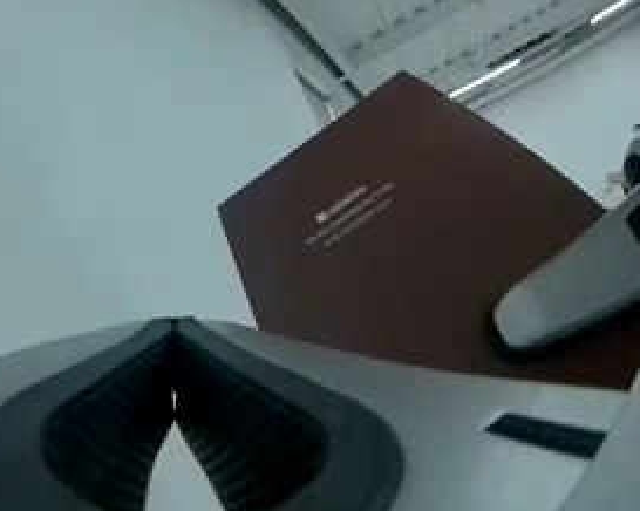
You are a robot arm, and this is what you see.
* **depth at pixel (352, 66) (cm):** 340.3
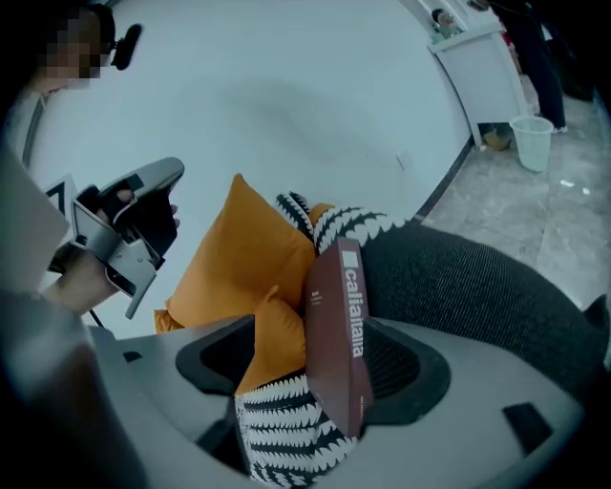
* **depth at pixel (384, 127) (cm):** 46.3
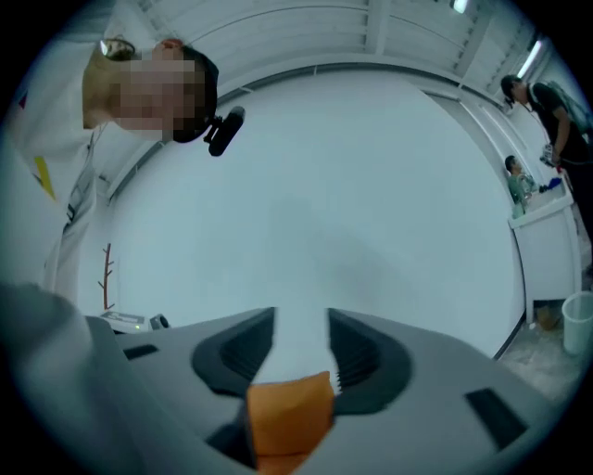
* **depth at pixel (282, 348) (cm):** 45.8
